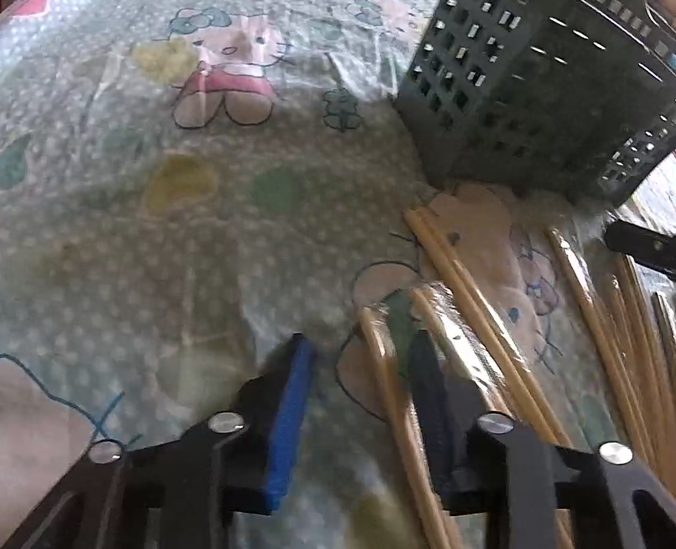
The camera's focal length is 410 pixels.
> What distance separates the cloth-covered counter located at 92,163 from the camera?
About 0.126m.
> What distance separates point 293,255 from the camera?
About 0.135m.
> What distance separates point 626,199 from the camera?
About 0.230m.
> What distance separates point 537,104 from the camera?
About 0.146m.
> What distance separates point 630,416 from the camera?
About 0.141m.
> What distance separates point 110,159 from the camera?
About 0.129m.
